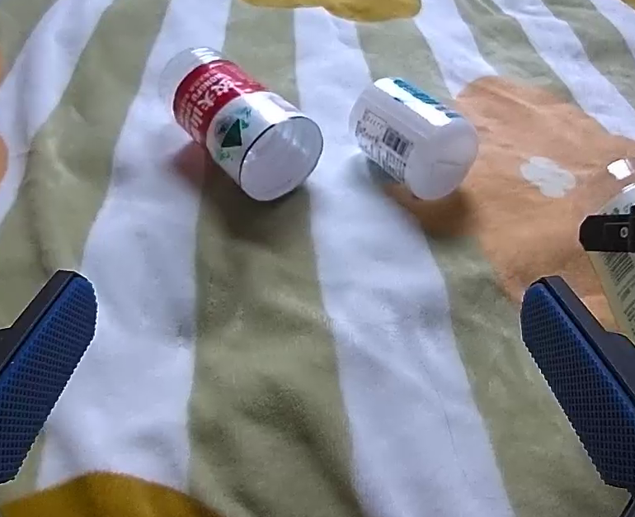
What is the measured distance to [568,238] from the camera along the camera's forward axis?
31.1cm

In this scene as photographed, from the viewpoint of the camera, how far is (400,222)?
313mm

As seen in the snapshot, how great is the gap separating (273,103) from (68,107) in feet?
0.619

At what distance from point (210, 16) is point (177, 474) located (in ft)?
1.454

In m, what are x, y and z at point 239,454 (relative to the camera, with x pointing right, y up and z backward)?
(-0.032, -0.086, -0.206)

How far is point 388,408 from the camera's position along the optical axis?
0.743ft

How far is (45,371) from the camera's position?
91mm

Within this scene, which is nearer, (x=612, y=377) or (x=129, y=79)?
(x=612, y=377)

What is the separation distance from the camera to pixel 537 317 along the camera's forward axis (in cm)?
10.8

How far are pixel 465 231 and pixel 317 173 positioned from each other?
0.349ft

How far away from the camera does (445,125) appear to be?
0.974ft

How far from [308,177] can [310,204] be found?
1.03 inches

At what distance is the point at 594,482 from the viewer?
0.199 metres

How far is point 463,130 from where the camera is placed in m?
0.303

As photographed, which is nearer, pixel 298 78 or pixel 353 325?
pixel 353 325

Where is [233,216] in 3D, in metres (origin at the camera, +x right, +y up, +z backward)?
(-0.051, 0.025, -0.306)

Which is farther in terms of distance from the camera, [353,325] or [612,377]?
[353,325]
